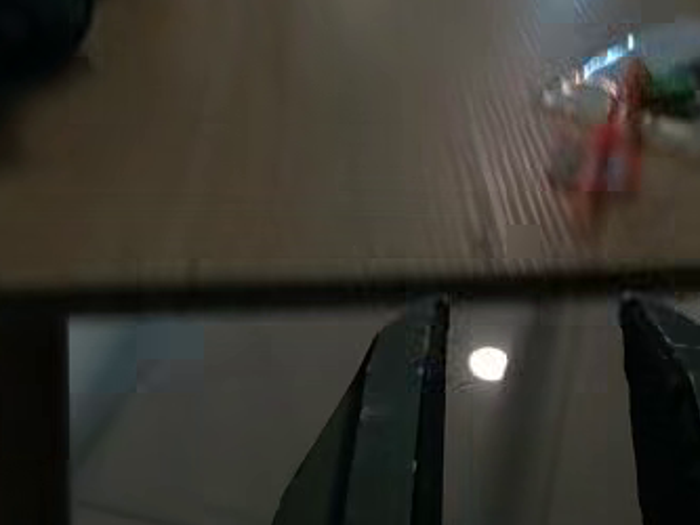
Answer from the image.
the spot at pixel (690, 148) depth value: 26.0 cm
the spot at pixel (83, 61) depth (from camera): 31.9 cm
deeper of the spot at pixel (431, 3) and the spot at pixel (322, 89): the spot at pixel (431, 3)
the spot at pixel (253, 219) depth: 24.0 cm
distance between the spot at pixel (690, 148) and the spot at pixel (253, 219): 14.1 cm
